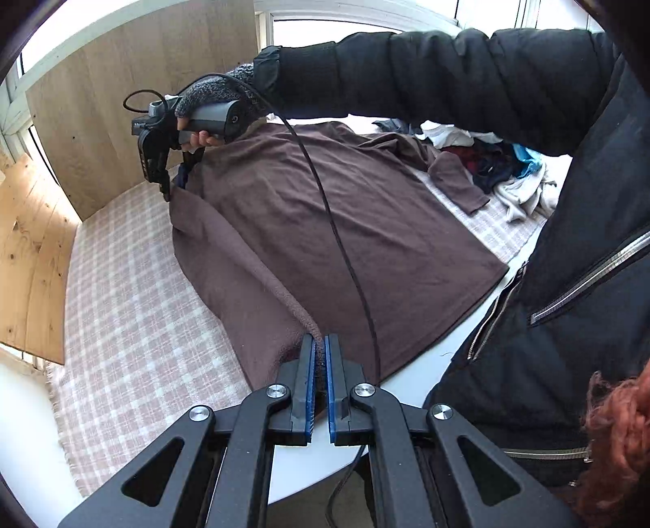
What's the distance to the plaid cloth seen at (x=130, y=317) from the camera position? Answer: 0.323m
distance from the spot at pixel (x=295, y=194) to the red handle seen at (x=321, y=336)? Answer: can't see any red handle
